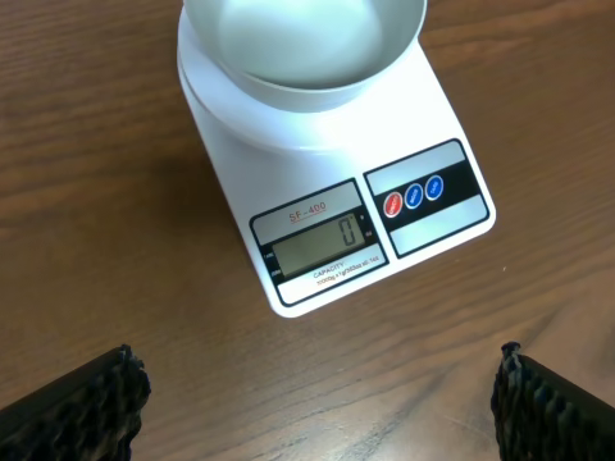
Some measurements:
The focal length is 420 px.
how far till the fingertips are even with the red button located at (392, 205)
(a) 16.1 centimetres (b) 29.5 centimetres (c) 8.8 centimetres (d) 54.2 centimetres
a
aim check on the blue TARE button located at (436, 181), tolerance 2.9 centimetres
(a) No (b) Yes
a
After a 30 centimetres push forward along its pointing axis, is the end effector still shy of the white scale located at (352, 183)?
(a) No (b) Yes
a
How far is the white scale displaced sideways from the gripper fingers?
right by 1.7 centimetres
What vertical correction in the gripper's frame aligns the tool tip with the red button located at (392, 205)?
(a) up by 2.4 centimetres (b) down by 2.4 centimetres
b
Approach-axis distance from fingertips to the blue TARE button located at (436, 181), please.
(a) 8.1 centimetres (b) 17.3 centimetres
b
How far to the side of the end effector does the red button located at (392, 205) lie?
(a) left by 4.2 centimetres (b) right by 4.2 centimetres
b
